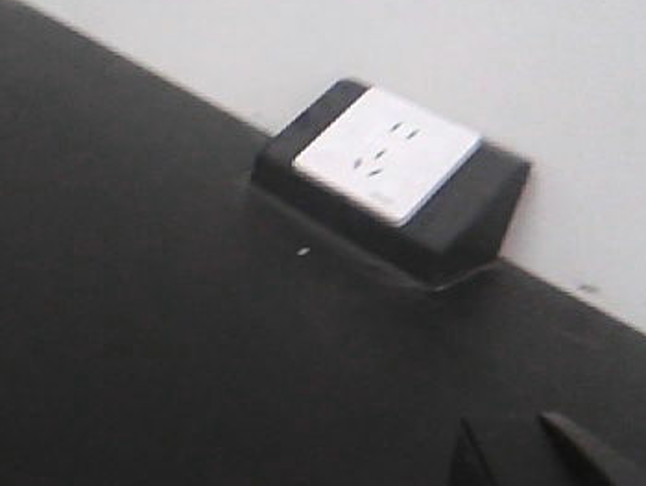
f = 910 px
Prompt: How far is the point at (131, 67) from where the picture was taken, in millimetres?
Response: 756

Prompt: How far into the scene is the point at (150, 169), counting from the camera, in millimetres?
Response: 589

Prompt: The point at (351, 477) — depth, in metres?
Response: 0.378

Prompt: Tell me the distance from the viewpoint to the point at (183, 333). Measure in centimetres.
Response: 43.5

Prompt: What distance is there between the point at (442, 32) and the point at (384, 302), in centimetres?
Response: 19.2

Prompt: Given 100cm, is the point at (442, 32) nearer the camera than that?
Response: Yes.

